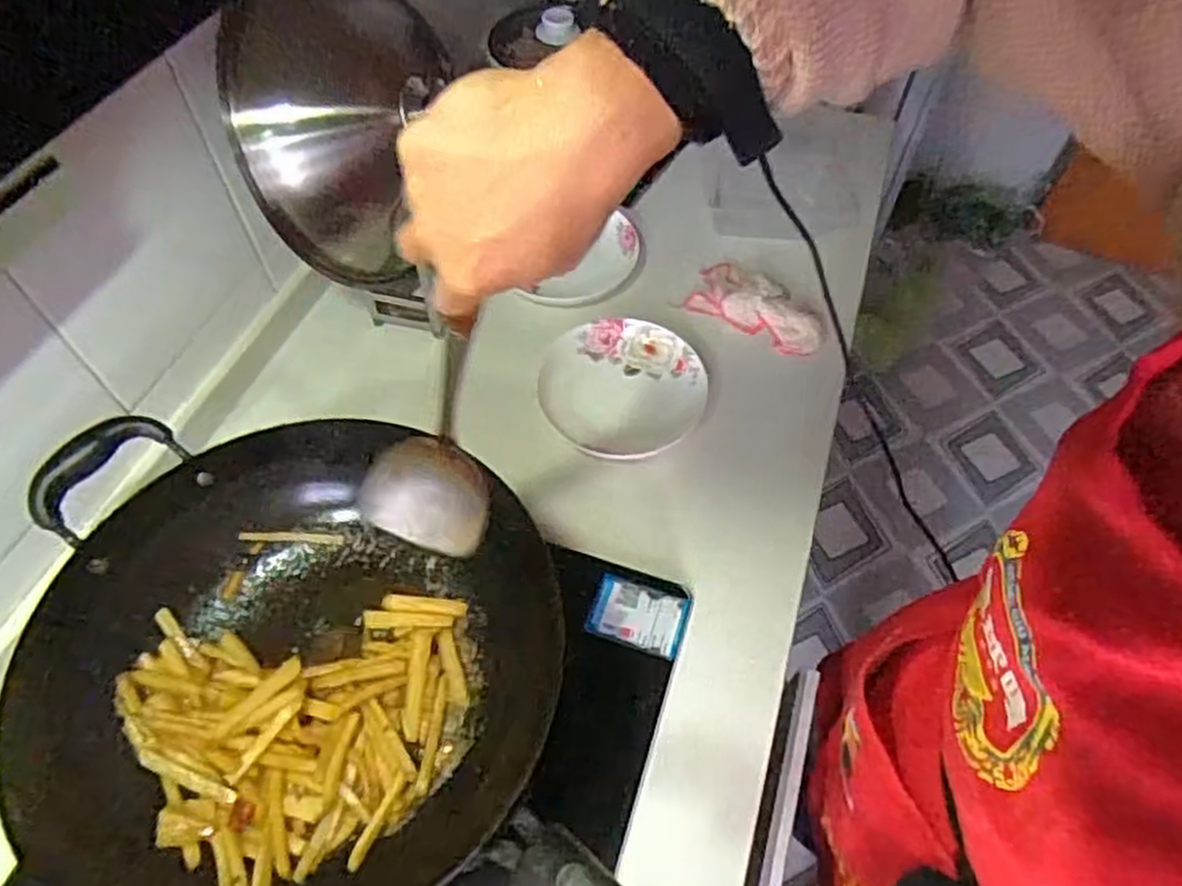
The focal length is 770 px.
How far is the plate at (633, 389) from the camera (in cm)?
81.4
